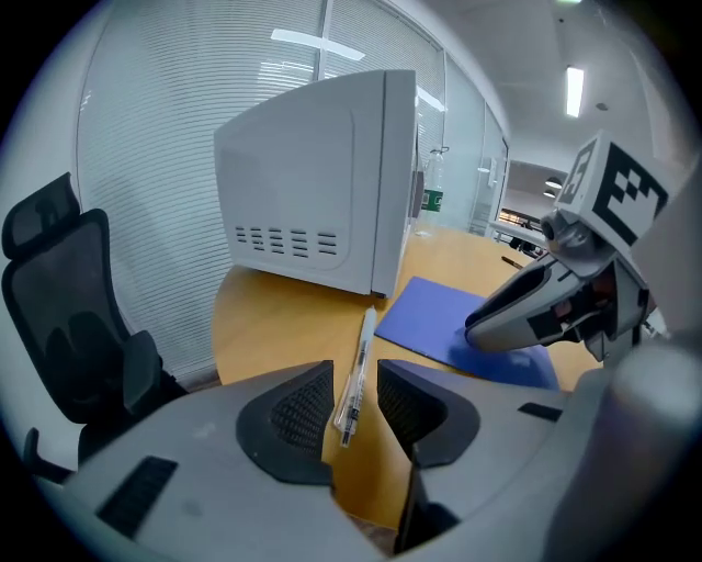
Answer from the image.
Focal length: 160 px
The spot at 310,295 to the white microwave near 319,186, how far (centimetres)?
13.7 centimetres
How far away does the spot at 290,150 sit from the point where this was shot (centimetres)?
14.4 centimetres
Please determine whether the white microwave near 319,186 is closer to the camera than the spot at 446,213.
yes
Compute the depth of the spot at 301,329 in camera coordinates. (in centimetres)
16.7 centimetres
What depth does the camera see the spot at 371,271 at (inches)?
7.0 inches
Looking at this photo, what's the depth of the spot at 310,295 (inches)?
8.7 inches
